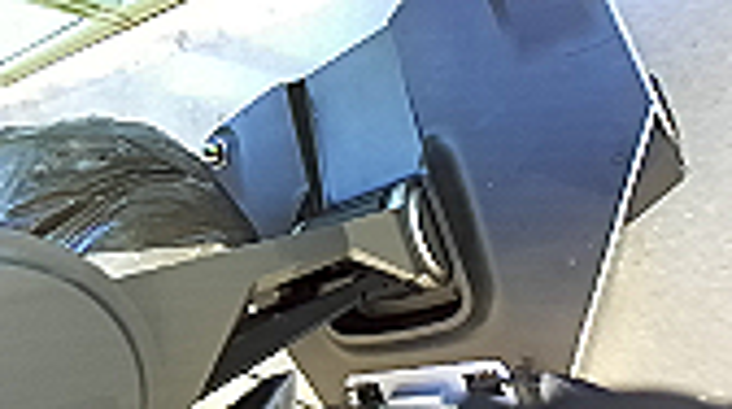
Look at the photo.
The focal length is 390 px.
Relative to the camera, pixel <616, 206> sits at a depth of 0.360 m.
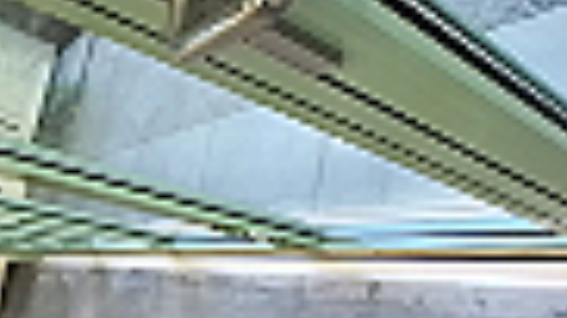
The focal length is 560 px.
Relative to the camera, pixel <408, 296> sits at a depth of 1.469 m.
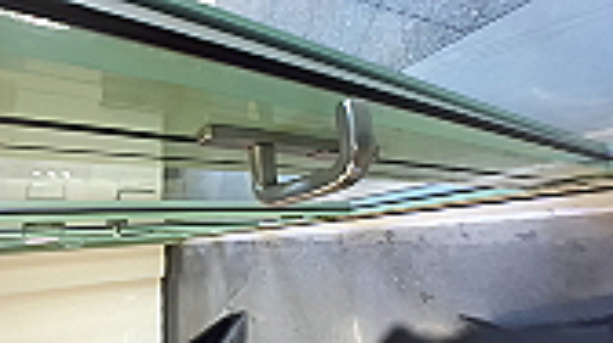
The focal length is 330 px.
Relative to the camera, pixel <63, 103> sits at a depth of 0.207 m.
